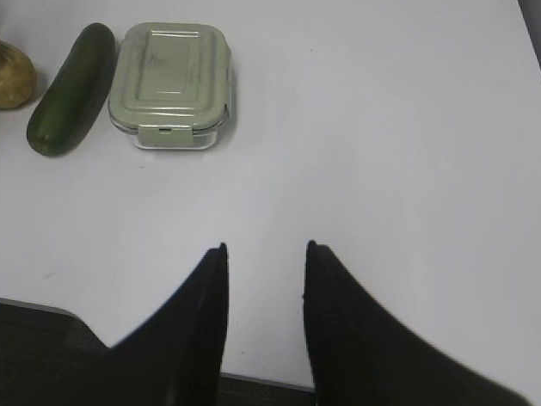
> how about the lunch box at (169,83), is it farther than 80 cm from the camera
No
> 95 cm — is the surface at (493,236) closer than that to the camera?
Yes
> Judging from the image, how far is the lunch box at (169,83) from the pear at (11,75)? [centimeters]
Roughly 15.0 cm in a straight line.
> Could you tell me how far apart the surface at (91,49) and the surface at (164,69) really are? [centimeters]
About 9.3 cm, straight-line.
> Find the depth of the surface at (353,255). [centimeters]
Somewhere near 36.5 cm.
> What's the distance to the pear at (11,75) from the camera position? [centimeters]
Depth: 39.0 cm.
